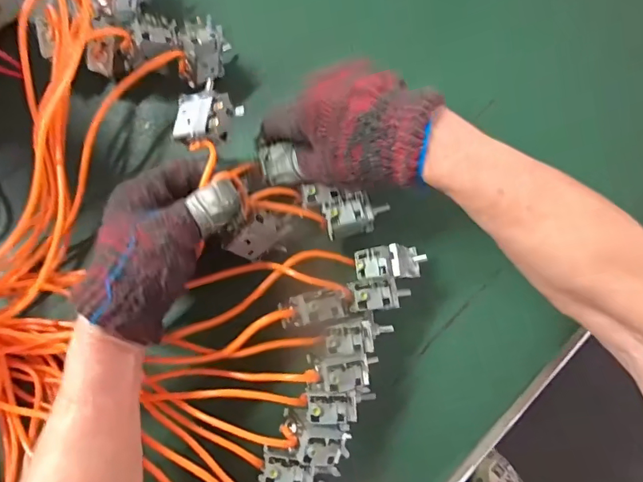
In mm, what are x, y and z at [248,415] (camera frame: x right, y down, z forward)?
(-60, 143, 367)

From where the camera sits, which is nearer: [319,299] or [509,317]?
[319,299]

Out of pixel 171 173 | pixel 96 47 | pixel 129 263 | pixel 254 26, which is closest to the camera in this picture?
pixel 129 263

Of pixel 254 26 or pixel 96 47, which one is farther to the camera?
pixel 254 26

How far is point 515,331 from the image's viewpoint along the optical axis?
436 mm

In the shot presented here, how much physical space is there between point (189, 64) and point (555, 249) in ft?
1.12

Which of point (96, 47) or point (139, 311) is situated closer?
point (139, 311)

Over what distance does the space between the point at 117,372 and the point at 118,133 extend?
244mm

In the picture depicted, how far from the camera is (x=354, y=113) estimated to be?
313 mm

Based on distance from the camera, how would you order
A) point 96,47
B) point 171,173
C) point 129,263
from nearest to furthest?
1. point 129,263
2. point 171,173
3. point 96,47

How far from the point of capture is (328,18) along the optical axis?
48.7cm

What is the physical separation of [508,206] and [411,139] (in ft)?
0.26

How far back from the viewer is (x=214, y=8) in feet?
1.56

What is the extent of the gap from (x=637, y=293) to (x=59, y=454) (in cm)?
35.9

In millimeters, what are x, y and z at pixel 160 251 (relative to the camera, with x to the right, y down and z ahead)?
(-106, 7, 295)

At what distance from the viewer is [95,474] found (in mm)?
267

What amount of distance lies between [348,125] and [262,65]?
0.730 ft

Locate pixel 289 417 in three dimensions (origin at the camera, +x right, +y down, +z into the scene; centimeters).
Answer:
(-2.6, 14.2, 35.9)

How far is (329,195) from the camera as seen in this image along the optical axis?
36.8cm

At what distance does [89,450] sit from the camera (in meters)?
0.27

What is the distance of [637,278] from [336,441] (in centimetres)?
23.3

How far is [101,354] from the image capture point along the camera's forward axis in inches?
11.37

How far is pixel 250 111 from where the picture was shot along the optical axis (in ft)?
1.45
